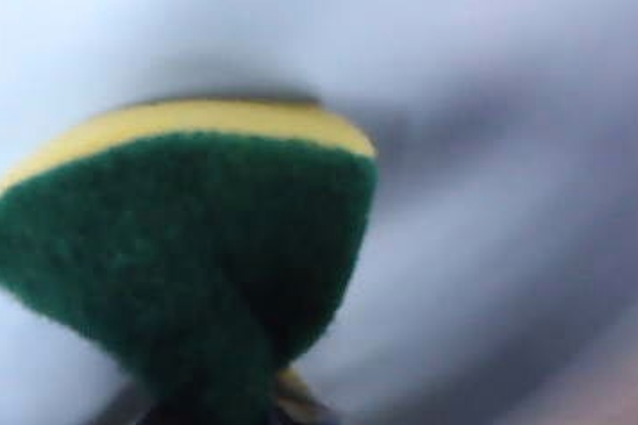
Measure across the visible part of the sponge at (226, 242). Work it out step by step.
Real span ≈ 5.1 cm
Edges: (71, 131), (332, 317)
Span in the image = √((332 − 71)² + (317 − 131)²) = 320 px
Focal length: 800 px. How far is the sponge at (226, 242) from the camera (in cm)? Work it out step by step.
Distance from the camera = focal length × real span / span in the image = 800 × 5.1 / 320 = 12.7 cm
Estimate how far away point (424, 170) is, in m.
0.157
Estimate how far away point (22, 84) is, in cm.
13.7
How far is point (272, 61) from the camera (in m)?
0.141
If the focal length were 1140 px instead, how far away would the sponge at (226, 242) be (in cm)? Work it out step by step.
Distance from the camera = focal length × real span / span in the image = 1140 × 5.1 / 320 = 18.2 cm
